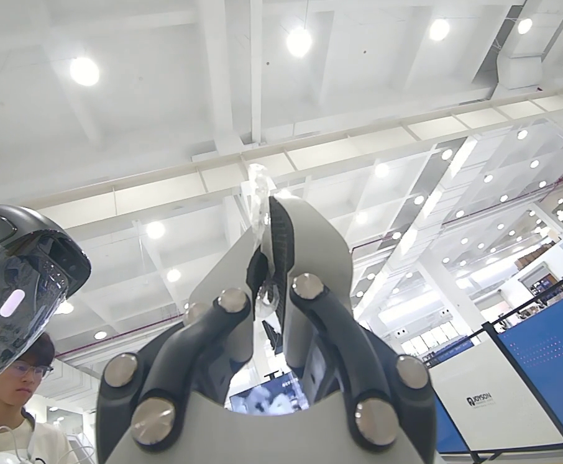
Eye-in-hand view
[request] I want to know how far the spot at (400, 92) is from the camera.
[reply] Looking through the camera, the spot at (400, 92) is about 5.04 m away.
[request] camera to the spot at (170, 151) distance pls
[reply] The spot at (170, 151) is at a depth of 4.35 m.
[request] Tell me the distance from the viewpoint to the spot at (243, 32).
[reply] Along the camera's viewing axis, the spot at (243, 32) is 3.67 m out.
[request] Let me know the depth of the spot at (550, 5).
[reply] Looking through the camera, the spot at (550, 5) is about 4.20 m away.
[request] Tell me if the spot at (244, 83) is beyond 10 m from the camera.
[reply] Nope.
